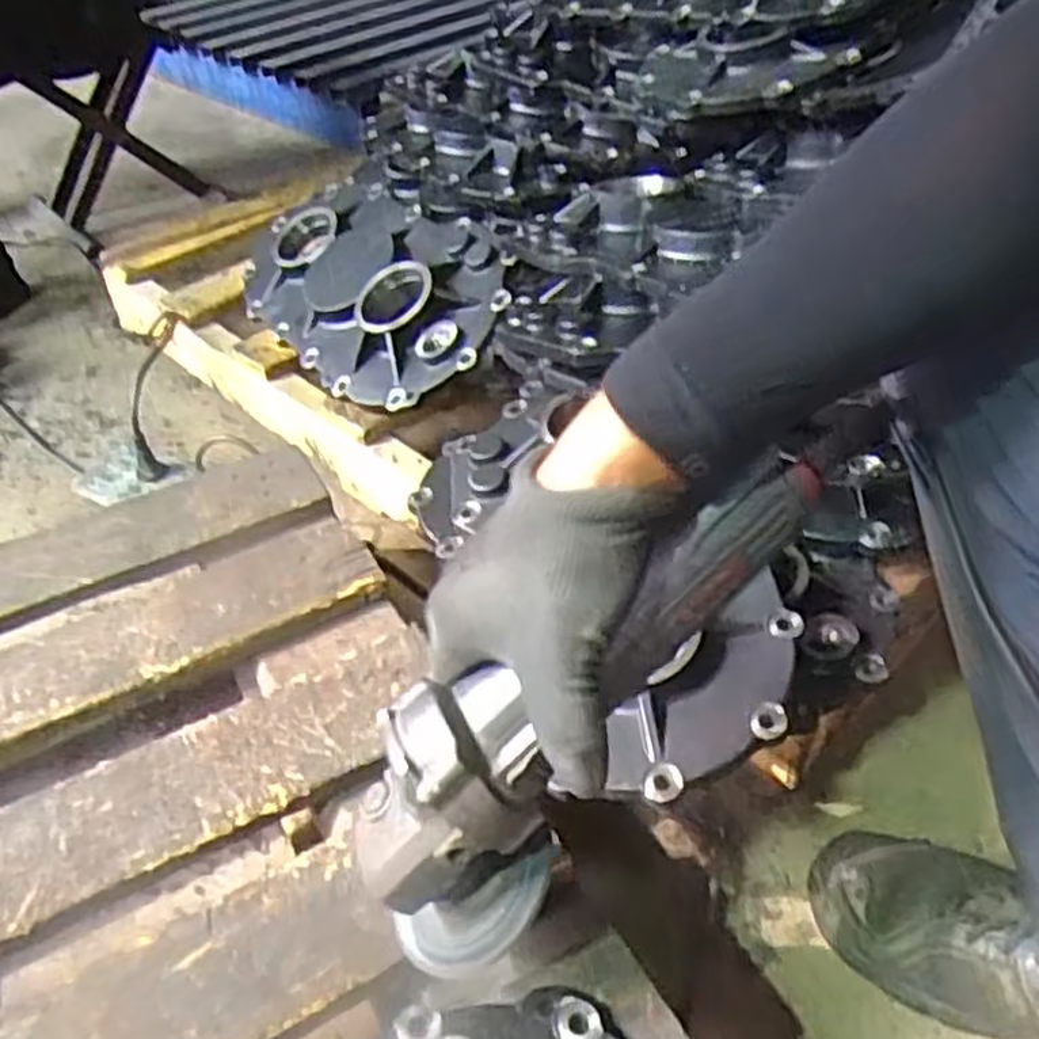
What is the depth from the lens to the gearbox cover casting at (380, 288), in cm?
100.1
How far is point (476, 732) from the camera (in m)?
0.38
